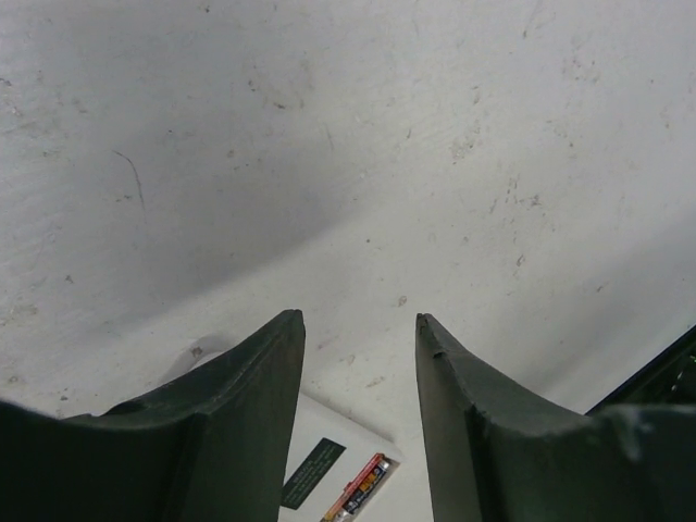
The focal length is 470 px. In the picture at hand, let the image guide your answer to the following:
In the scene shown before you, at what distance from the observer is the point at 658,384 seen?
1.280ft

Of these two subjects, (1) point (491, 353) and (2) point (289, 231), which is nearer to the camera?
(2) point (289, 231)

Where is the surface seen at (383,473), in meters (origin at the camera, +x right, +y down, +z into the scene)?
(0.019, 0.111, 0.244)

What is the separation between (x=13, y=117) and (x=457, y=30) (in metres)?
0.15

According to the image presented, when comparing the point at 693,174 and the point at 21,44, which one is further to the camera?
the point at 693,174

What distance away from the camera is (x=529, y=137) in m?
0.23

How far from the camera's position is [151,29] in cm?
14.0

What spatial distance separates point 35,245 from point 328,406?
0.14m

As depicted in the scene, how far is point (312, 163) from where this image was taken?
0.583ft

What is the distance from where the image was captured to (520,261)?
255 millimetres

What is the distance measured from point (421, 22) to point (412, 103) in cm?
3.0

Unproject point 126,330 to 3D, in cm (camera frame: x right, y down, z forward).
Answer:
(-7.7, 2.4, 16.8)

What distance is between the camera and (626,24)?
22.8 centimetres

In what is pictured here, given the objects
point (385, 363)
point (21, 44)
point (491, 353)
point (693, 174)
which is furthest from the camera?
point (693, 174)

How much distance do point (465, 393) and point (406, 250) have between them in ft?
0.45

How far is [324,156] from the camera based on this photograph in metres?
0.18

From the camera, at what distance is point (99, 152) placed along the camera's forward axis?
0.476 feet

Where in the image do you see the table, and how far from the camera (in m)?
(459, 131), 0.204 m
